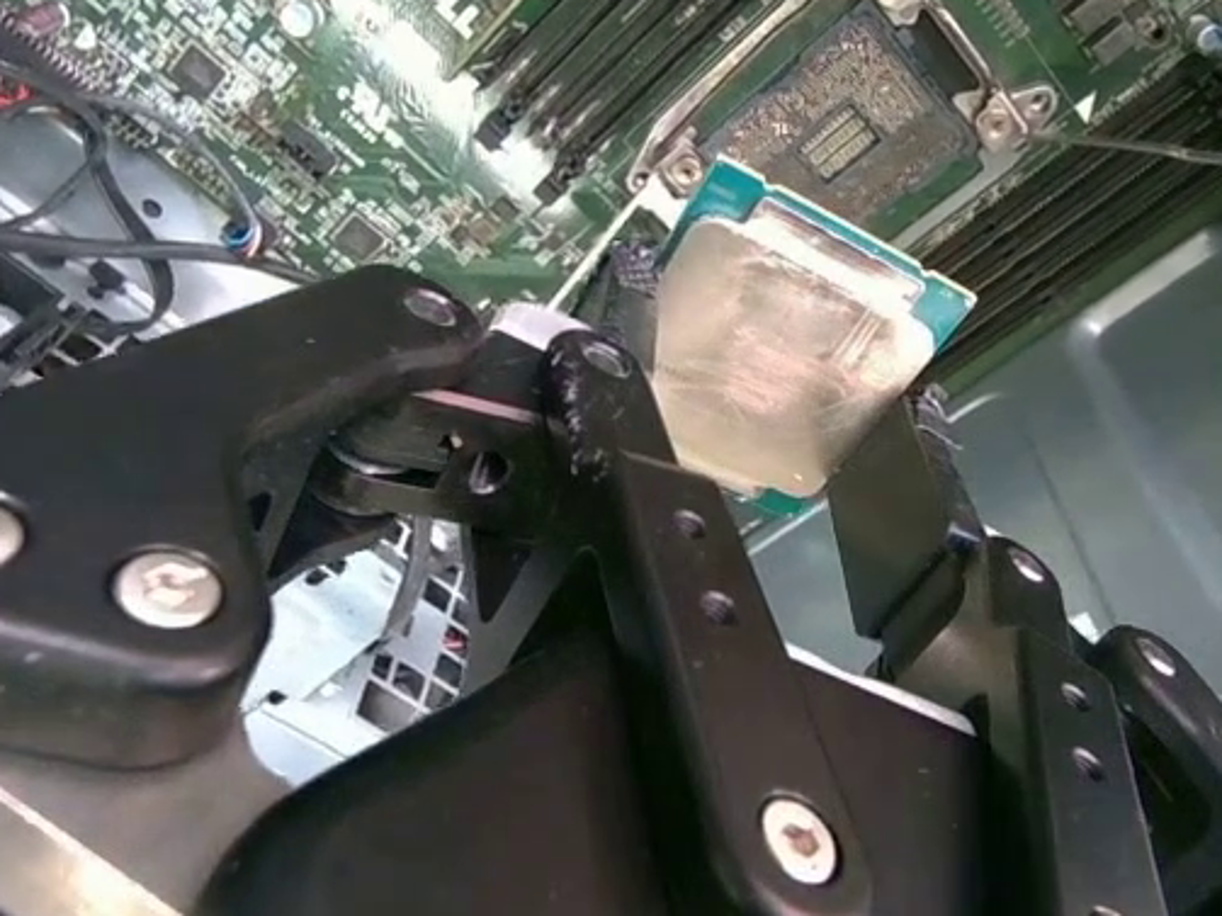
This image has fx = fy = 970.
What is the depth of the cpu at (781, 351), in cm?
15.3
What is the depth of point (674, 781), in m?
0.07
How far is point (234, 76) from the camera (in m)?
0.26
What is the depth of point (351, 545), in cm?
9.9
